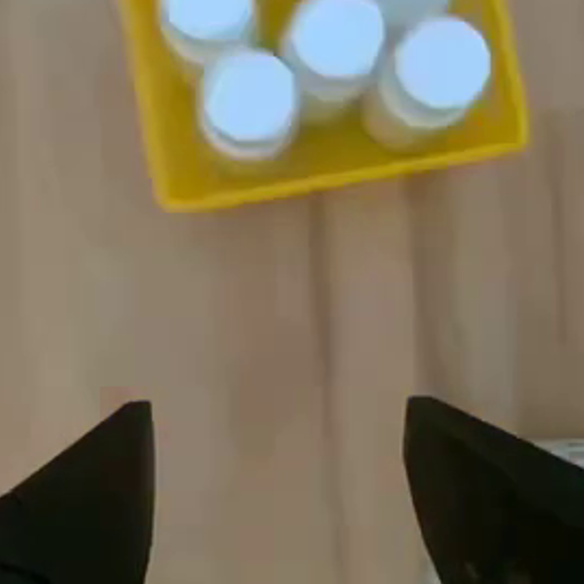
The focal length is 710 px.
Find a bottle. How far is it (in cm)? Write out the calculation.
Location: (331, 40)
Opposite edges: (283, 55), (381, 55)
Span in pixels = 381 - 283 = 98 px
Physical span ≈ 3.5 cm
Distance from the camera = focal length × physical span / span in pixels = 710 × 3.5 / 98 = 25.4 cm
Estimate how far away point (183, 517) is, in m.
0.334
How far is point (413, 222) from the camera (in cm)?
32.4
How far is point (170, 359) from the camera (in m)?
0.328
